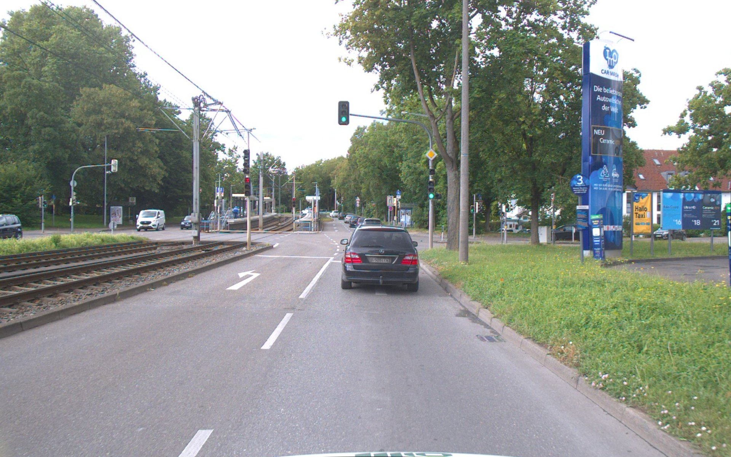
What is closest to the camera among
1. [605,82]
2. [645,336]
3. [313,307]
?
[645,336]

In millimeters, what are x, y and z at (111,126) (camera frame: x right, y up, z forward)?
(-30017, 10811, 70989)

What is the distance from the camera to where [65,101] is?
258 ft

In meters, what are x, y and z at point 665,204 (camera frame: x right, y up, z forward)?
(11.60, 0.76, 24.26)

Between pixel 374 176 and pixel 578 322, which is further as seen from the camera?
pixel 374 176

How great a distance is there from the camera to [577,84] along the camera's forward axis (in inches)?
1044

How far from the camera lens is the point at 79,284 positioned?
486 inches

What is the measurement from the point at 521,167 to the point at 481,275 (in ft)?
49.0

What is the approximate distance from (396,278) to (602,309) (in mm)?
5574

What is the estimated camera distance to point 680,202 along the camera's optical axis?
24339 mm

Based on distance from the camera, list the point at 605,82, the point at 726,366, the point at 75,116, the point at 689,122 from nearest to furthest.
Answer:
the point at 726,366, the point at 605,82, the point at 689,122, the point at 75,116

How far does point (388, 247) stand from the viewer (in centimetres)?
1295

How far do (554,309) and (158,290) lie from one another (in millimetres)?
8253

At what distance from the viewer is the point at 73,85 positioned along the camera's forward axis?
78.7 m

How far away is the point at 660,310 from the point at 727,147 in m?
28.2

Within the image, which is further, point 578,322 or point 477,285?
point 477,285

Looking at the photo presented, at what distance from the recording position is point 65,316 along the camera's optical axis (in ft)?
30.1

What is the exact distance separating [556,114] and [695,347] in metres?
21.5

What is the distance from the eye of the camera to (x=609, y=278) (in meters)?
11.6

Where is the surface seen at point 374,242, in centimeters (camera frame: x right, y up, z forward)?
(7, -37, 1321)

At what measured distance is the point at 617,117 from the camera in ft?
73.5

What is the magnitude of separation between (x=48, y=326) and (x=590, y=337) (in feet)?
23.4

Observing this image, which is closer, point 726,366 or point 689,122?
point 726,366
